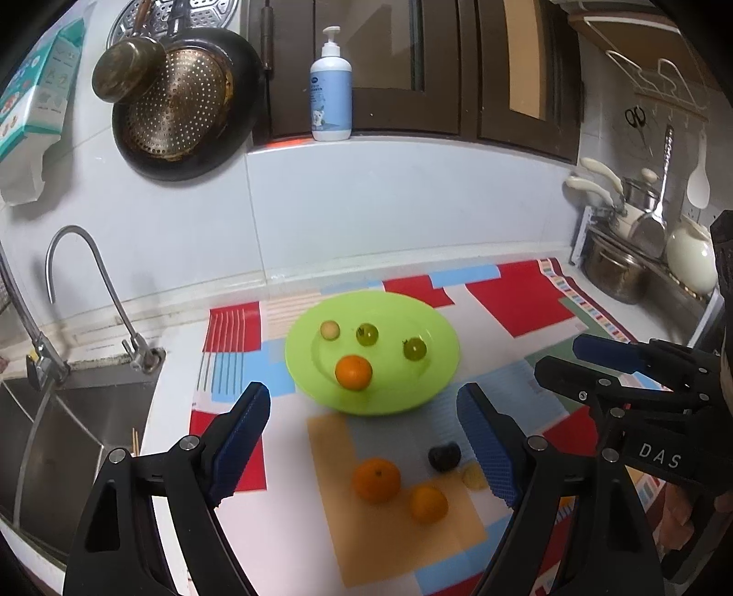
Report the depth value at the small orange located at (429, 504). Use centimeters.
18.2 centimeters.

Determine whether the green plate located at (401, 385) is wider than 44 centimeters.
Nope.

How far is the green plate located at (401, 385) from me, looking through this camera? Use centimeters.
30.9 centimeters.

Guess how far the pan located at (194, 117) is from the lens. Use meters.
0.230 meters.

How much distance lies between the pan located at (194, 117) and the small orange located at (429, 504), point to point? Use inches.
18.2 inches.

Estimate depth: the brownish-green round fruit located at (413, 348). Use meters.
0.331 meters.

